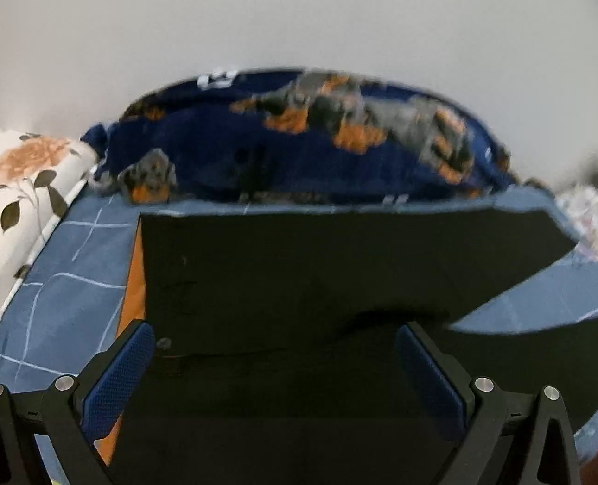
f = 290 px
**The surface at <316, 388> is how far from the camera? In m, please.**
~0.219 metres

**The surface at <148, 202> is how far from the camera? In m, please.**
~0.392 metres

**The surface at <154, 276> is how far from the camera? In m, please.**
~0.292 metres

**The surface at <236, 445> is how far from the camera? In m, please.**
~0.176 metres

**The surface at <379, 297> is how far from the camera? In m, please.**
~0.291 metres

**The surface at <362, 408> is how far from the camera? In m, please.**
~0.206 metres

